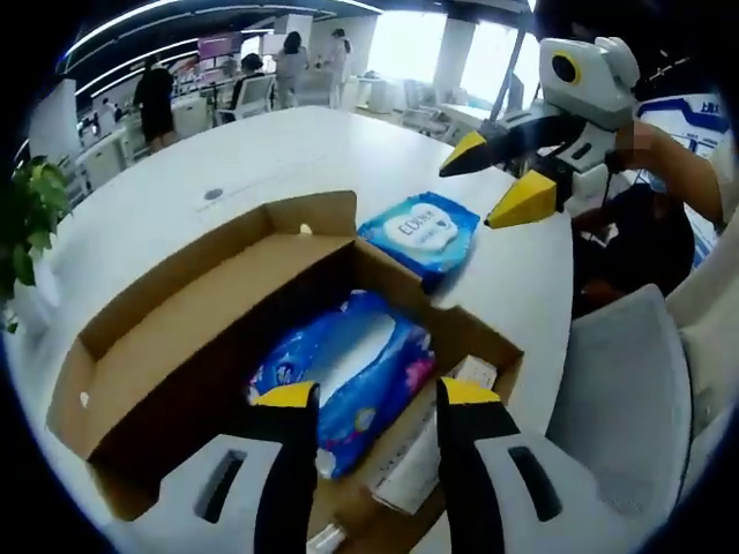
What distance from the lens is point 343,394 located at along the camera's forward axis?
5.34 inches

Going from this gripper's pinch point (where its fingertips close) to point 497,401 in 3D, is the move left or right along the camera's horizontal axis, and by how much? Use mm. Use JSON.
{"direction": "right", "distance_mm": 53}

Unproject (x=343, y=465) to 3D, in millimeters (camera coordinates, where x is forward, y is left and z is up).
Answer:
(122, 23, -124)

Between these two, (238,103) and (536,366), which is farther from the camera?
(238,103)

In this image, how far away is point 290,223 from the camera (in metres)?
0.251

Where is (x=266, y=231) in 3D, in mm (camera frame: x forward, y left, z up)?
(275, 138, 54)

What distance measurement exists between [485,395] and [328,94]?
10.472ft

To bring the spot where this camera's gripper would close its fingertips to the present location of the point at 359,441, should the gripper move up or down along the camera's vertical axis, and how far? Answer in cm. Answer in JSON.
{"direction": "down", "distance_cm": 5.5}

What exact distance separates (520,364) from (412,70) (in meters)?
5.341

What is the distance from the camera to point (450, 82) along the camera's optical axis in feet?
11.152

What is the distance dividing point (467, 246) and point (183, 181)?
57.5cm

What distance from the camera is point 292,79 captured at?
194.7 cm

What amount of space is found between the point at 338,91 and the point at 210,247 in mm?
3624

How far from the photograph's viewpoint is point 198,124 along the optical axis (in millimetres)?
1760

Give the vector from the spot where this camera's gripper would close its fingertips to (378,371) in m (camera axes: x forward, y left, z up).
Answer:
(0.022, -0.002, -0.010)

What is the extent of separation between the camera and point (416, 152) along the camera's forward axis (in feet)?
1.952

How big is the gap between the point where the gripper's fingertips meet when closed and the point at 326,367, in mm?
45

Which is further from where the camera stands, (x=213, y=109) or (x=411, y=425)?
(x=213, y=109)

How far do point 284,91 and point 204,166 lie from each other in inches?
107.35

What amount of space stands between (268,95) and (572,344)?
2930mm

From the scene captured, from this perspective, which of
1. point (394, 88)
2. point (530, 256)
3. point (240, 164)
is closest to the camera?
point (530, 256)

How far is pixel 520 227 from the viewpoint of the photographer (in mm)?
423

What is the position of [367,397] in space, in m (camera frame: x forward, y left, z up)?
(0.137, 0.007, -0.076)

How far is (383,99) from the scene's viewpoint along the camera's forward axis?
3773 millimetres

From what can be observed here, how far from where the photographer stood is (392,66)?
356.0 cm

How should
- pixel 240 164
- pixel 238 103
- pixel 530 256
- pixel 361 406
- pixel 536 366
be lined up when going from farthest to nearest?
pixel 238 103
pixel 240 164
pixel 530 256
pixel 536 366
pixel 361 406
